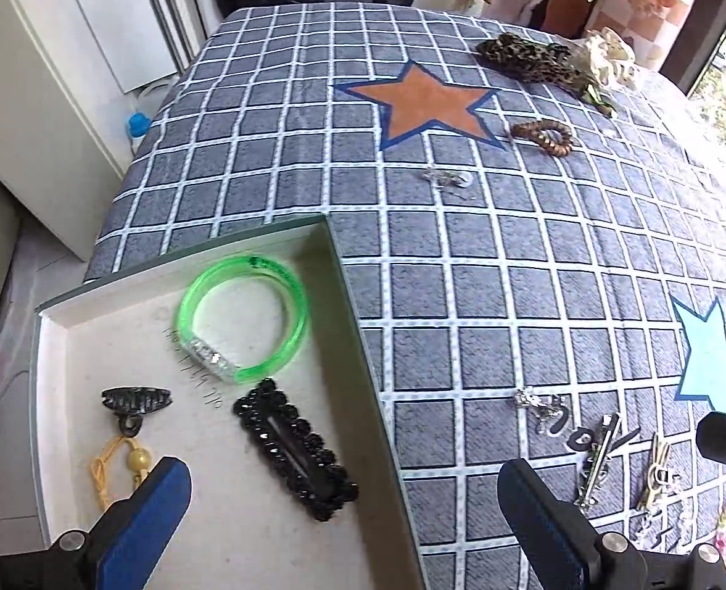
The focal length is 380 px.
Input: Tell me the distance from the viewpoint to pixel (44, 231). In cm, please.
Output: It's about 97.1cm away.
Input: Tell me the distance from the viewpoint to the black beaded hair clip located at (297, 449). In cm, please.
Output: It's about 18.6cm away.
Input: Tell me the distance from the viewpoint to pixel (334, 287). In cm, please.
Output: It's about 23.3cm away.
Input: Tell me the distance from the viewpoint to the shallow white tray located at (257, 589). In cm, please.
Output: It's about 15.5cm away.
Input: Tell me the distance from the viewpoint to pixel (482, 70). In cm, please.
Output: It's about 36.2cm away.
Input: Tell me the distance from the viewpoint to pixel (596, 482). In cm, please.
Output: It's about 18.4cm away.
